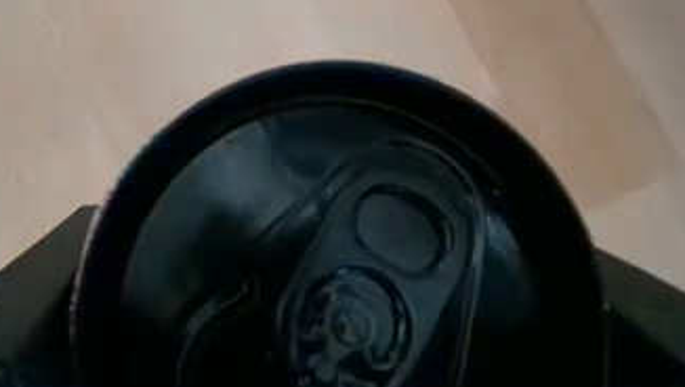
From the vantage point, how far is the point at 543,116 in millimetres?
267

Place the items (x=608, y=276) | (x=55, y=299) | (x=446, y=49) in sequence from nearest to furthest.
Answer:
(x=55, y=299) < (x=608, y=276) < (x=446, y=49)

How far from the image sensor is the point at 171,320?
0.07 meters

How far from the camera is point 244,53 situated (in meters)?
0.25

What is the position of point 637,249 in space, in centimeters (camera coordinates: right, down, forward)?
(10.3, 1.9, 26.5)

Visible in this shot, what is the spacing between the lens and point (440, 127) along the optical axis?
7.9cm

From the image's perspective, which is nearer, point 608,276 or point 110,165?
point 608,276

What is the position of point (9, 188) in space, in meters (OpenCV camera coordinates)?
(-0.121, -0.001, 0.235)

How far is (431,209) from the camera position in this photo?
0.257 feet

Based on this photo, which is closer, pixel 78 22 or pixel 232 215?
pixel 232 215

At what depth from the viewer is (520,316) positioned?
8.3 centimetres

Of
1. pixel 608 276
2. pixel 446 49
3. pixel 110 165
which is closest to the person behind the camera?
pixel 608 276

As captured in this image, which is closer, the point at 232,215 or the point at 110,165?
the point at 232,215

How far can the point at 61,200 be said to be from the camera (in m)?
0.24

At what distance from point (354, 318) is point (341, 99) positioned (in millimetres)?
24

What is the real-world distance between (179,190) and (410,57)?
0.20 meters

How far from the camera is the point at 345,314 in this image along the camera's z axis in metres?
0.08

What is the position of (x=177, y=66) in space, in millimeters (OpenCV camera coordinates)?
(-62, -48, 250)

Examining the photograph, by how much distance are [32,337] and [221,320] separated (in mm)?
20

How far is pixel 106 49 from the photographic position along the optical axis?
0.25m

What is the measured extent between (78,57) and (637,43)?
214 millimetres

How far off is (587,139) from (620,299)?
0.643 ft
